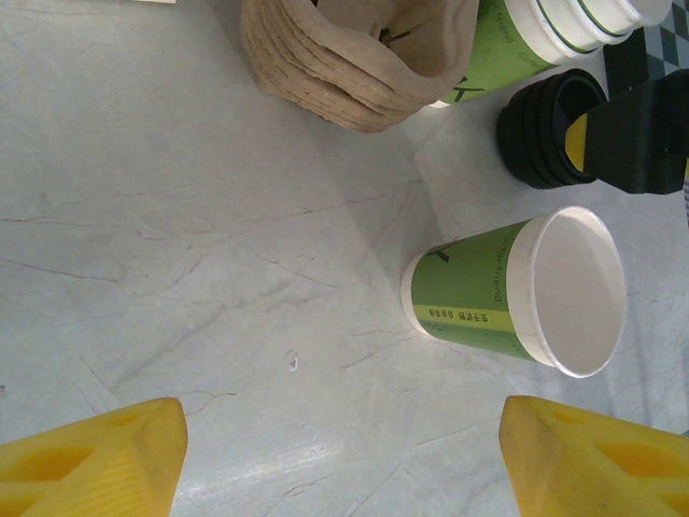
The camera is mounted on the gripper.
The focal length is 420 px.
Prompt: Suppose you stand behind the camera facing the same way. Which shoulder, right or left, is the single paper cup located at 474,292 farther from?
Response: left

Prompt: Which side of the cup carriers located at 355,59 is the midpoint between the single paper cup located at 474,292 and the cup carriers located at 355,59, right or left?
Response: right

